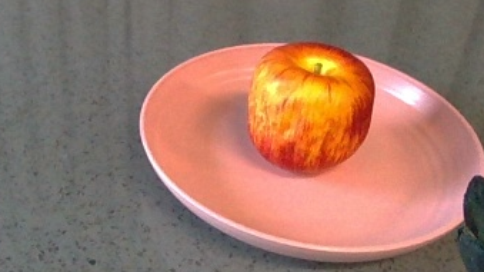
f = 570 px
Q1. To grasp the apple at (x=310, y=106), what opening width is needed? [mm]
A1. 65 mm

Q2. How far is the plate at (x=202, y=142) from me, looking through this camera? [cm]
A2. 34.9 cm

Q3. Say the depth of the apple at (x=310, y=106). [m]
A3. 0.291 m

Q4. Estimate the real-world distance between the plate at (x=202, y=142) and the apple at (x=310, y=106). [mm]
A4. 82 mm

